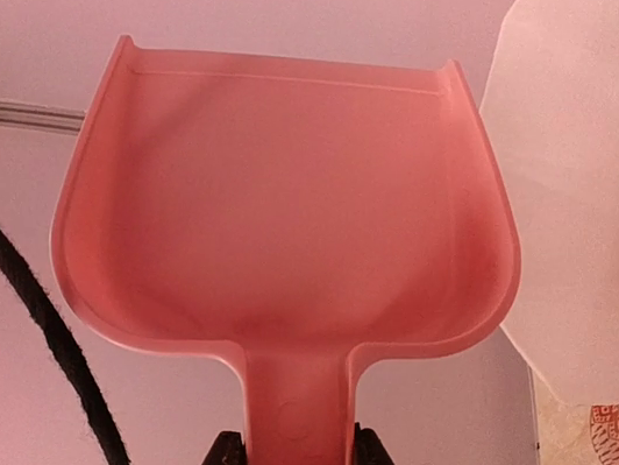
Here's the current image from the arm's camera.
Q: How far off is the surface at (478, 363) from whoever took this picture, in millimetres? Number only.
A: 550
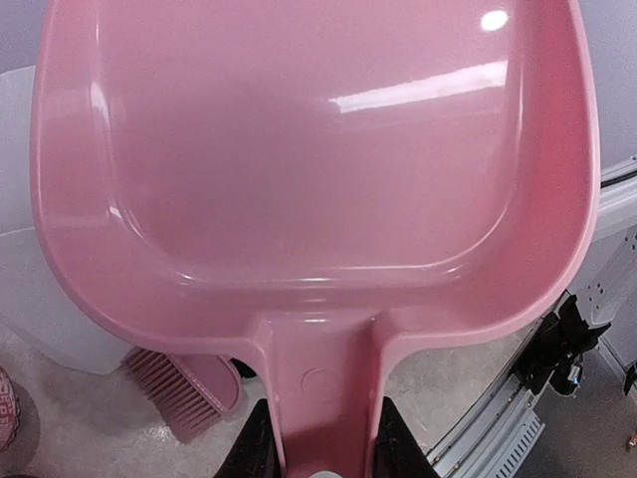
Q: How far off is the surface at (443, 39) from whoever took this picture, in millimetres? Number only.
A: 89
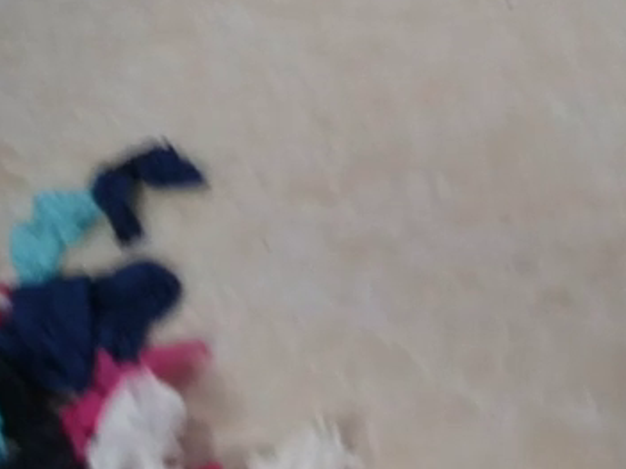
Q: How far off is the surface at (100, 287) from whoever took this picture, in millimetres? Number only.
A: 450
